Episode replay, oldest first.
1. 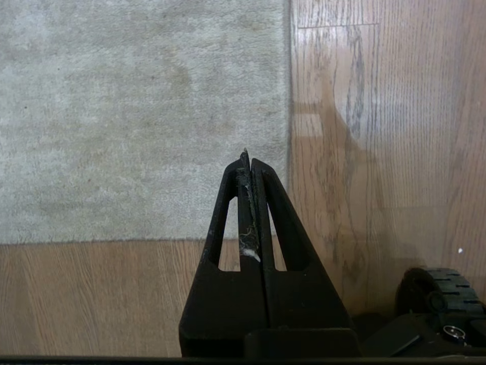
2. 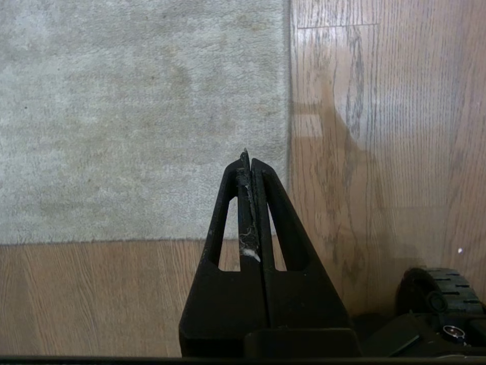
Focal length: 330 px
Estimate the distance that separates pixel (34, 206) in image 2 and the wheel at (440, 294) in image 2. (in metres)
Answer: About 0.668 m, straight-line.
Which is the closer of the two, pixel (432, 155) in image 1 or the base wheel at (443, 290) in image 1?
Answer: Pretty sure it's the base wheel at (443, 290) in image 1.
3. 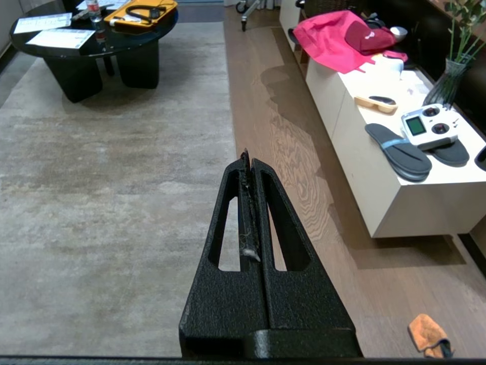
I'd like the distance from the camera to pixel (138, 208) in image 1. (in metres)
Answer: 0.556 m or so.
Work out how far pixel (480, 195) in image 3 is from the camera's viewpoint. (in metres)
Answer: That's 1.131 m.
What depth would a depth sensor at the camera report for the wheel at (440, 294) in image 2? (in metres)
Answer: Its depth is about 0.478 m.
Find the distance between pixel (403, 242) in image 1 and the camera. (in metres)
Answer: I'd estimate 0.596 m.
